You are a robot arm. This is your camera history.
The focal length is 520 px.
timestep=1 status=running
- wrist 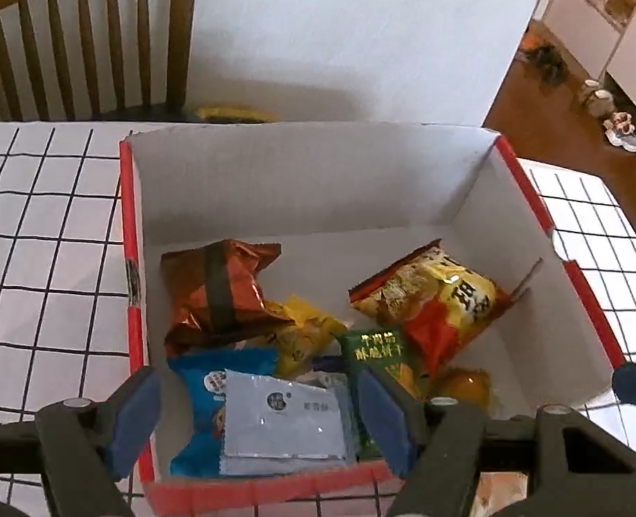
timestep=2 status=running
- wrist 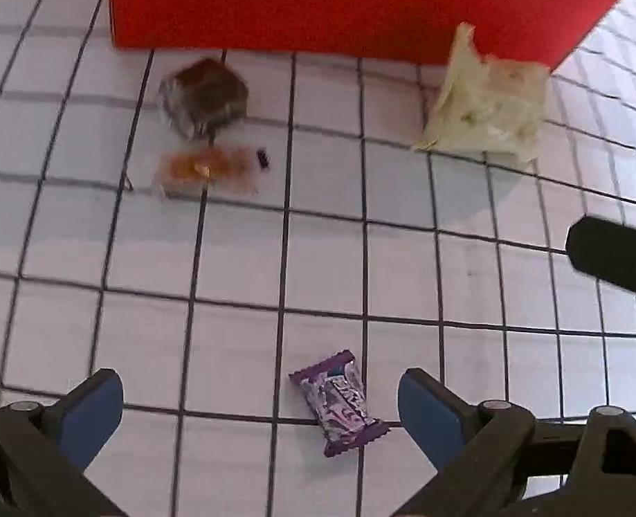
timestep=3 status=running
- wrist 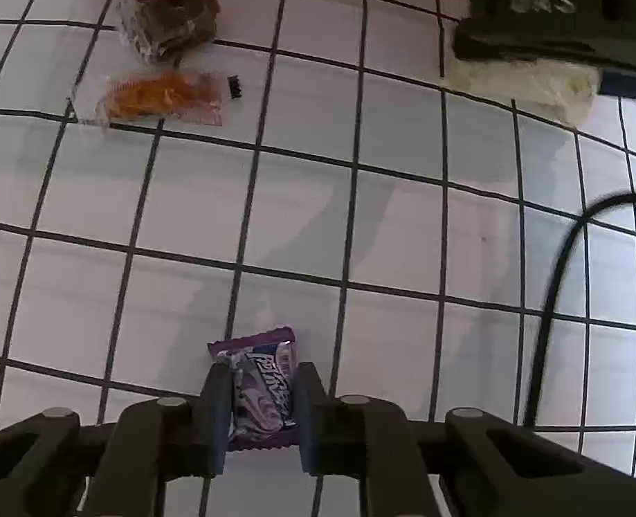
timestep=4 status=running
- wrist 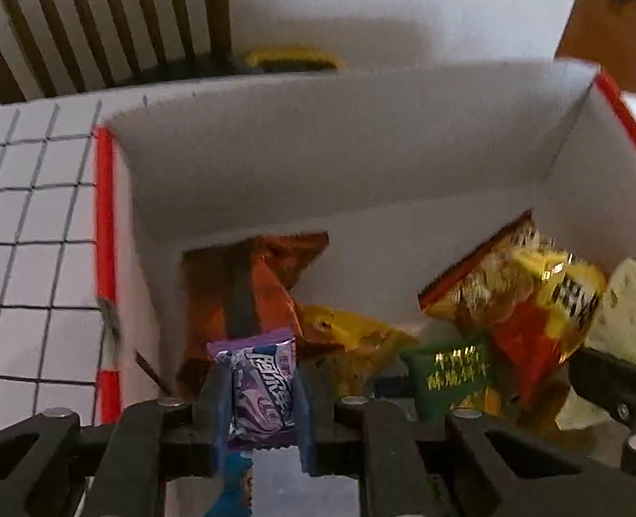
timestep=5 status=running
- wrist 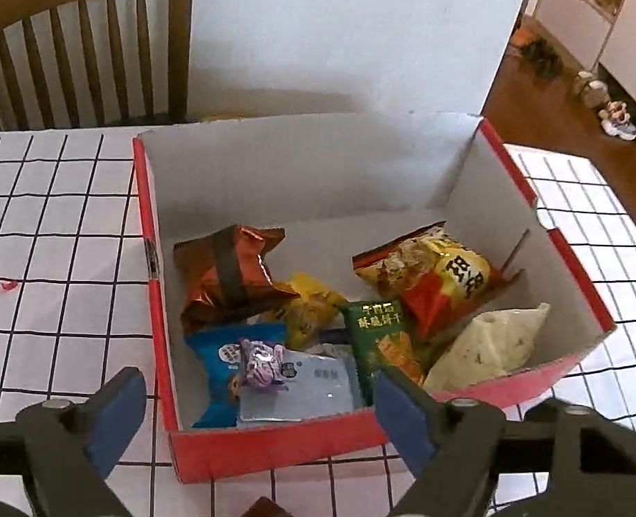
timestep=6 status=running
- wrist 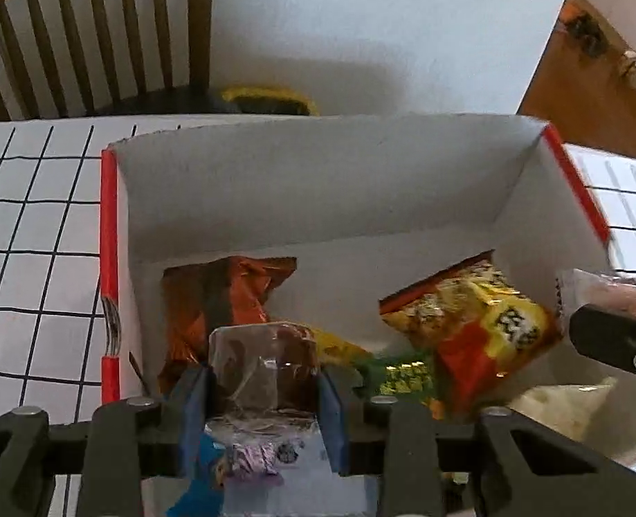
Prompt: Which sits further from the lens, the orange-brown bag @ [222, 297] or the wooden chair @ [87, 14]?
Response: The wooden chair

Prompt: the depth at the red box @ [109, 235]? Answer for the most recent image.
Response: 23 cm

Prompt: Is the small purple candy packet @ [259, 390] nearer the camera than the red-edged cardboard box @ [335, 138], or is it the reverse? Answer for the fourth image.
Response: The small purple candy packet

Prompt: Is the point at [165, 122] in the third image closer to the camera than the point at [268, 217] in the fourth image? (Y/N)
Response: Y

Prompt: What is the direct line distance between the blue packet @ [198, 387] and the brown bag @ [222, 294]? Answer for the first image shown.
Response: 6 cm

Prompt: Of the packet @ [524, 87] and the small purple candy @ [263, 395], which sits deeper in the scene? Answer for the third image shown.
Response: The packet

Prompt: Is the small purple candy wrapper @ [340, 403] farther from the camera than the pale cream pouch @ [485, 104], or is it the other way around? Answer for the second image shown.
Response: The pale cream pouch

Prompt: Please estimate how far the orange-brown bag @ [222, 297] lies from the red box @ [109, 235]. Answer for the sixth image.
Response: 7 cm

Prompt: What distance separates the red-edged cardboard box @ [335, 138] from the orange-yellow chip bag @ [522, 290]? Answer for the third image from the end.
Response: 12 cm

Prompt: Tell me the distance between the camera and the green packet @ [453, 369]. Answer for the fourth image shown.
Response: 24 cm

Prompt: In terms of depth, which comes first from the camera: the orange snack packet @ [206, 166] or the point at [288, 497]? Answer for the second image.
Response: The point at [288, 497]

